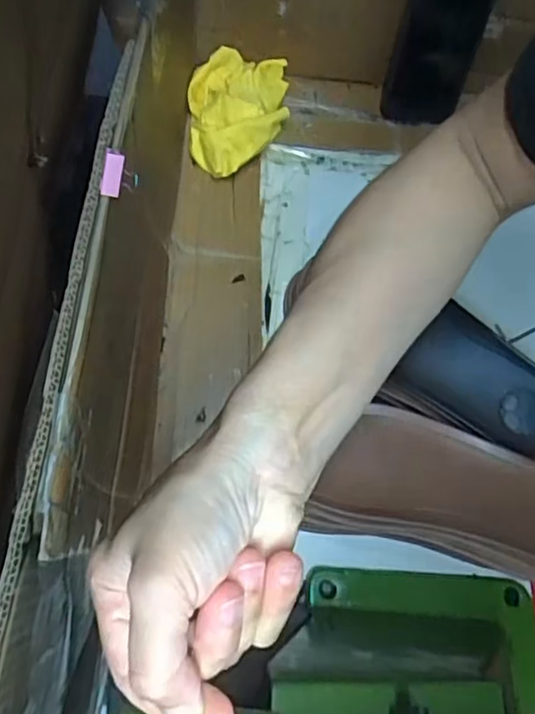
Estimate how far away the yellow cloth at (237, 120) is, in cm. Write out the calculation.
Opposite edges: (226, 46), (226, 179)
True span: about 14.4 cm
Span in pixels = 179 - 46 = 133 px
Focal length: about 620 px
Depth = focal length * true span / span in pixels = 620 * 14.4 / 133 = 67.1 cm
